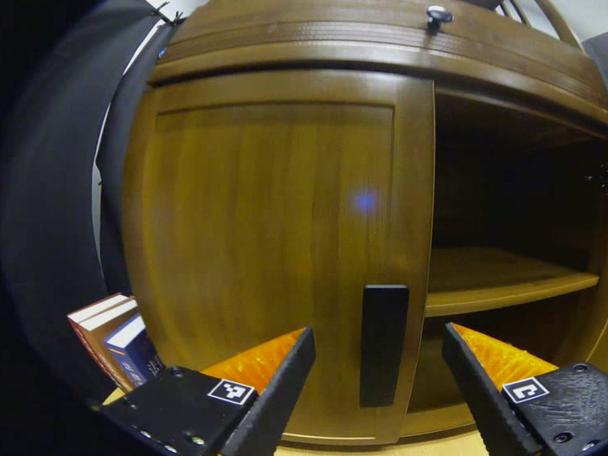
(1) Now determine: point 423,196 or point 182,254, which is farther from the camera?
Solution: point 182,254
(2) How far does the camera sit from point 456,191? A rough figure will do.
Solution: 47 cm
(3) Where along the depth axis is point 171,165, counting from the camera? A rough figure will do.
Solution: 19 cm
(4) Calculate the distance from point 380,392 to point 261,199. A rough figure will do.
Solution: 20 cm
(5) What's the camera's distance to point 261,199? A rough figure will do.
Solution: 18 cm
